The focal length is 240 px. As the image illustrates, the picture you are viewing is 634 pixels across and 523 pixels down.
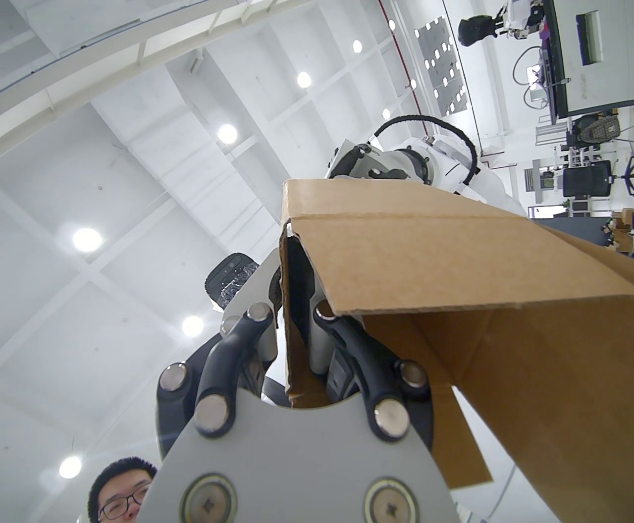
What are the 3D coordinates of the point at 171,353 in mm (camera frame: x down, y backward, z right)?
(1313, -3094, -1814)

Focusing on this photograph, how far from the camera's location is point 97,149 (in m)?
2.634

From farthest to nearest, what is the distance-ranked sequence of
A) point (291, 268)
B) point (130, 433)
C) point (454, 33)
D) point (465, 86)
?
point (465, 86), point (454, 33), point (130, 433), point (291, 268)

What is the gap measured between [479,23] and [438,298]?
203.2 centimetres

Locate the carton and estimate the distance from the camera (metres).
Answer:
[446, 278], 0.080 metres

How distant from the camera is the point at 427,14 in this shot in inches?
168.01

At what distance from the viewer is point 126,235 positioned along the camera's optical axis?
2.737 metres

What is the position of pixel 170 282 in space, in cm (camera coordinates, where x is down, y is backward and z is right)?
(36.1, -300.7, -176.5)

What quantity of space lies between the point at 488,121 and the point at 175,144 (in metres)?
6.188

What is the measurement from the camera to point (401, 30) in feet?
15.430

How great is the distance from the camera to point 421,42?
15.356 feet

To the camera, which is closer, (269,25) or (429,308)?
(429,308)

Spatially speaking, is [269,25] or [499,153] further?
[499,153]

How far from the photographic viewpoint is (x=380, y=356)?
76 mm

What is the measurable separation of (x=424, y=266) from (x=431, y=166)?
0.832 ft

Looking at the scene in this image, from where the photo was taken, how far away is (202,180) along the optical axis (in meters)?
3.028

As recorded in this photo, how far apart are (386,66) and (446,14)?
54.19 inches

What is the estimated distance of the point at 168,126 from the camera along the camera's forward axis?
9.300 feet
